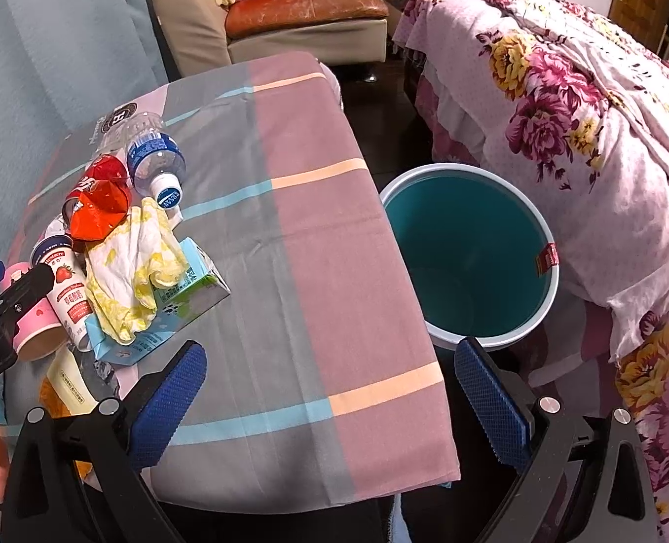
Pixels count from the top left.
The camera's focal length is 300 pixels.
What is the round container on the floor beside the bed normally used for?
Holding trash
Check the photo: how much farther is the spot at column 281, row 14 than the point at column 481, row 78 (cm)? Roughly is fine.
Around 41 cm.
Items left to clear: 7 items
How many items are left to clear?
7 items
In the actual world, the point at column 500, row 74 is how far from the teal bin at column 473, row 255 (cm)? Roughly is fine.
Around 31 cm.
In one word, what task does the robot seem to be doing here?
Cleaning
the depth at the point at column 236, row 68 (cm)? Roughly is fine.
Around 42 cm.
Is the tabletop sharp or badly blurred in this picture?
Fairly sharp
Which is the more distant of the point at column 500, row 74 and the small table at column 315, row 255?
The point at column 500, row 74.
